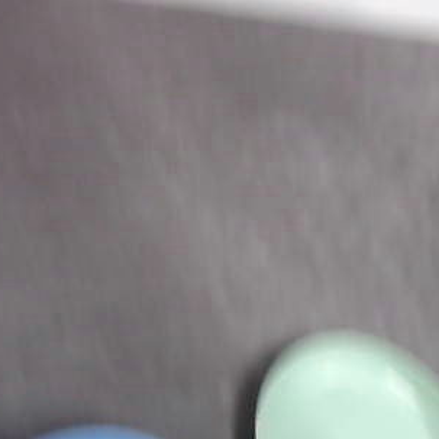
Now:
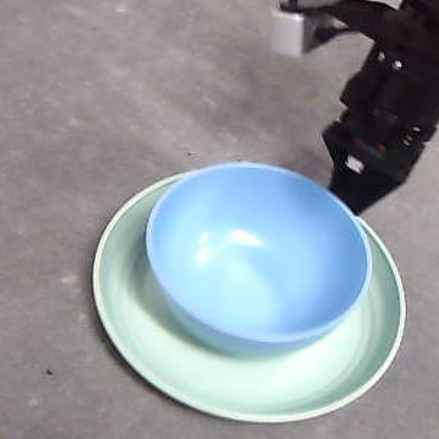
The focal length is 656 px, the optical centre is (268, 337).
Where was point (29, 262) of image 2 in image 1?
[197, 367]
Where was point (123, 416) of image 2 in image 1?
out of view
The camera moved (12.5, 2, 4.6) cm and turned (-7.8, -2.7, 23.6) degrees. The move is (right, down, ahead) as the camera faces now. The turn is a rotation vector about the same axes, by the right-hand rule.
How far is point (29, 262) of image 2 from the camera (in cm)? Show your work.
Same point in image 1: (197, 367)
Lens distortion: small
Without the rotation = (197, 367) rotated by (7.8, 2.7, -23.6) degrees = (227, 300)
Disparity in x = 227 - 29 = 198 px
Pixels from centre = 227 - 268 = -41 px
Depth = (focal length · move right - pixels from centre · move ahead) / disparity = (656 · 12.5 - (-41) · 4.6) / 198 = (8200 - (-188.6)) / 198 = 8388.6 / 198 = 42.4 cm
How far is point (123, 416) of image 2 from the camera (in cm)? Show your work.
Same point in image 1: out of view, so can't triangulate
Depth by eye ≈ 37.8 cm
